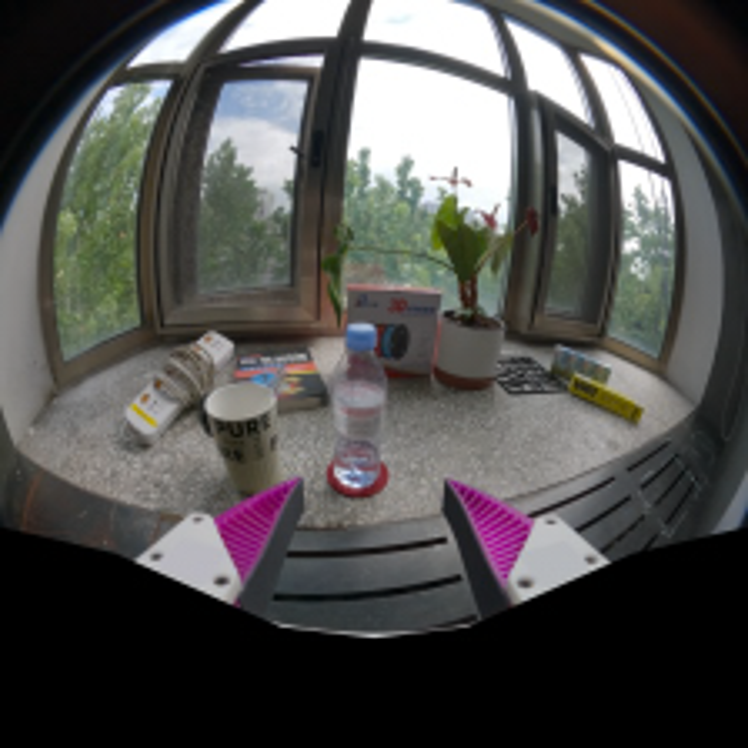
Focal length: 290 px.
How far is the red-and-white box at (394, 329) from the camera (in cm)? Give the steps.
Physical span ≈ 19.5 cm
Edges: (394, 288), (394, 372)
Apparent span = 372 - 288 = 84 px
Distance = focal length × physical span / apparent span = 290 × 19.5 / 84 = 67.3 cm
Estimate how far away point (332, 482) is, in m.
0.378
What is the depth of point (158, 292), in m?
0.711
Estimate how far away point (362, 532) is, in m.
0.311
